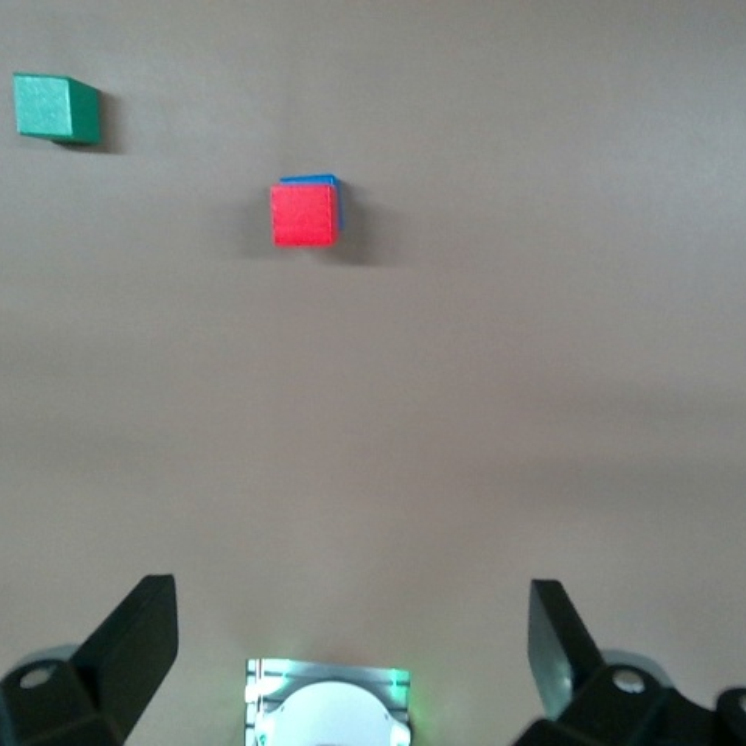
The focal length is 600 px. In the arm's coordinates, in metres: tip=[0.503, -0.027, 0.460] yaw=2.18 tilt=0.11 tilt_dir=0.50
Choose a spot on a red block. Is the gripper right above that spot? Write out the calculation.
Red block: pixel (303, 215)
Going straight down, the gripper lands at: (388, 332)
Error right in the picture ≈ -0.067 m
Error up in the picture ≈ 0.114 m
Picture right, in the arm's axes = (cos(yaw), sin(yaw)) = (cos(2.18), sin(2.18)) = (-0.572, 0.820)
Picture up, in the arm's axes = (-sin(yaw), cos(yaw)) = (-0.820, -0.572)
Move = error right × picture right + error up × picture up = -0.067 × (-0.572, 0.820) + 0.114 × (-0.820, -0.572) = (-0.055, -0.120) m
Goal = tip + move = (0.503, -0.027) + (-0.055, -0.120) = (0.448, -0.147) m
Distance to move = √((-0.055)² + (-0.120)²) = 0.132 m
Lined up (within 0.02 m)? 0.132 ≥ 0.02, so no
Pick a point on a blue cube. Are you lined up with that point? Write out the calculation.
Blue cube: pixel (313, 179)
Going straight down, the gripper lands at: (388, 332)
Error right in the picture ≈ -0.063 m
Error up in the picture ≈ 0.147 m
Picture right, in the arm's axes = (cos(yaw), sin(yaw)) = (cos(2.18), sin(2.18)) = (-0.572, 0.820)
Picture up, in the arm's axes = (-sin(yaw), cos(yaw)) = (-0.820, -0.572)
Move = error right × picture right + error up × picture up = -0.063 × (-0.572, 0.820) + 0.147 × (-0.820, -0.572) = (-0.085, -0.136) m
Goal = tip + move = (0.503, -0.027) + (-0.085, -0.136) = (0.418, -0.163) m
Distance to move = √((-0.085)² + (-0.136)²) = 0.160 m
Lined up (within 0.02 m)? 0.160 ≥ 0.02, so no
